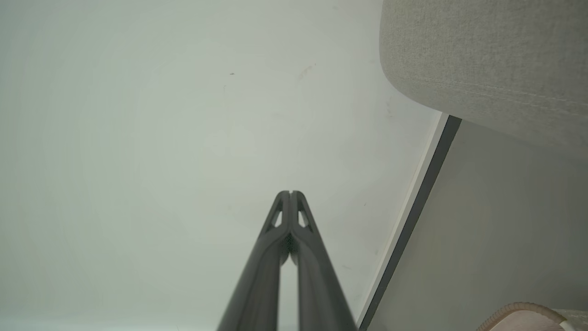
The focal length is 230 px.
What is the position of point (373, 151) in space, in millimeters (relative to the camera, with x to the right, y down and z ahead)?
(209, -84, 596)

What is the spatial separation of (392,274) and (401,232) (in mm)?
199

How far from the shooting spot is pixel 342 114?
0.549 meters

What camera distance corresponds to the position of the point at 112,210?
2.108 feet

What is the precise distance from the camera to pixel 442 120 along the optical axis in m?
0.567

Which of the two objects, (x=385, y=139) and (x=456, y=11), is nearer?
(x=456, y=11)

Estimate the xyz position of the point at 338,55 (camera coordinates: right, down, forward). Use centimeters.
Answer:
(9.6, -27.9, 48.9)

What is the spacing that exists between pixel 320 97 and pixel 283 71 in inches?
4.00

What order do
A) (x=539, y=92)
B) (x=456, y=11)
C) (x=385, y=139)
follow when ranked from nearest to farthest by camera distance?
(x=539, y=92) → (x=456, y=11) → (x=385, y=139)

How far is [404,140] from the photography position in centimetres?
58.6

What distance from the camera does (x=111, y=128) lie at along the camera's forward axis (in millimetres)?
539

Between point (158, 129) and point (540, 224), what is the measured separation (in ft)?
2.717

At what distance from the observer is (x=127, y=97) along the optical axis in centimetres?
50.9

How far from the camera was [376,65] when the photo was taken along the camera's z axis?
1.649ft

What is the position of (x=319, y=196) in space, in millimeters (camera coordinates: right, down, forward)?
(73, 36, 650)

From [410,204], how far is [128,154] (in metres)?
0.792

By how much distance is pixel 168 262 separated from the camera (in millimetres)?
744

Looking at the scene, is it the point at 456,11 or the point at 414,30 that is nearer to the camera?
the point at 456,11

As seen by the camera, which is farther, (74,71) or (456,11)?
(74,71)

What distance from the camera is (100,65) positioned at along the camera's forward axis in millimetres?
476

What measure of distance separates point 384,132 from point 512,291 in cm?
43.2

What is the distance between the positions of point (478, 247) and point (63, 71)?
1033 millimetres

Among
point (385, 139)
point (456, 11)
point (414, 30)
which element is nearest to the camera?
point (456, 11)
